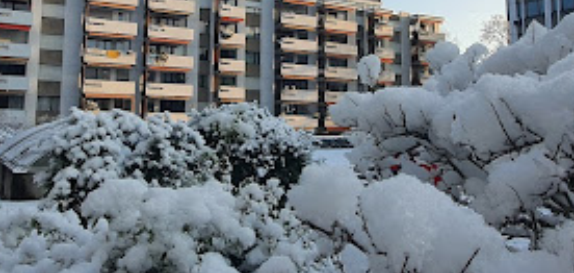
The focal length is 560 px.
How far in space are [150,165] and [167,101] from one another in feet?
122

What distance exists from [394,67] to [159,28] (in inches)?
1022

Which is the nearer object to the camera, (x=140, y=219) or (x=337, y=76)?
(x=140, y=219)

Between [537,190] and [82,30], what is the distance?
45.8m

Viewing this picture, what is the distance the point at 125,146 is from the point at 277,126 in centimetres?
497

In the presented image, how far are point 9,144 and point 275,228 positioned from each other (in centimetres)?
1783

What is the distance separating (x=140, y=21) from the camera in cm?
4559

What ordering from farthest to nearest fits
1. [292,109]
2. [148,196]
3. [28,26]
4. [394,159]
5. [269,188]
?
[292,109] → [28,26] → [269,188] → [148,196] → [394,159]

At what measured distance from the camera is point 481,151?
1.83 metres

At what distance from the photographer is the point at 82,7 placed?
143 feet

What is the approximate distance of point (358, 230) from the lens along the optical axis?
153cm

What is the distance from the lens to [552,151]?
1.70m

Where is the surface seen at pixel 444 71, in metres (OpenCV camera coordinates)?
(0.97, -0.41, 3.50)

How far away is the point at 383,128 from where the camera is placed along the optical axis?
2.38 metres

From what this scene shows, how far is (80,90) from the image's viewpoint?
42.6m

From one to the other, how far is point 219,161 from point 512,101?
10.9 m

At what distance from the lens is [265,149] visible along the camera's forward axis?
13.9m

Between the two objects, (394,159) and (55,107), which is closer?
(394,159)

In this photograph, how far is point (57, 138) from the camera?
9.77 meters

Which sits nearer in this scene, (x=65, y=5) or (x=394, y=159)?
(x=394, y=159)

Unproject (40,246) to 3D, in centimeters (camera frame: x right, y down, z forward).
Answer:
(-148, 64, 337)

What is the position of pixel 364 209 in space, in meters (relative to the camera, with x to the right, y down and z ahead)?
(0.19, 0.17, 1.43)

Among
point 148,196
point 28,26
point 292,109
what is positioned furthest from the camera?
point 292,109
